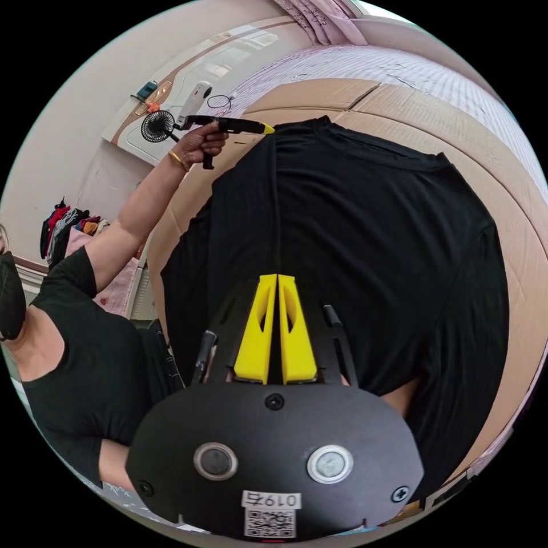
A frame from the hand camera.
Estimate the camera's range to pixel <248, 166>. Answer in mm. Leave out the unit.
398

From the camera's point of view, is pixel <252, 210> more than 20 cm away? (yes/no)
Yes.

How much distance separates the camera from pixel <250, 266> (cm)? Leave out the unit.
31.6

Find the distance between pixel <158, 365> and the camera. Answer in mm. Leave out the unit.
425

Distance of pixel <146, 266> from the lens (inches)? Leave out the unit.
44.7

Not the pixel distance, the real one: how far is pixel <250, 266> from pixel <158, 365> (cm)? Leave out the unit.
50.9

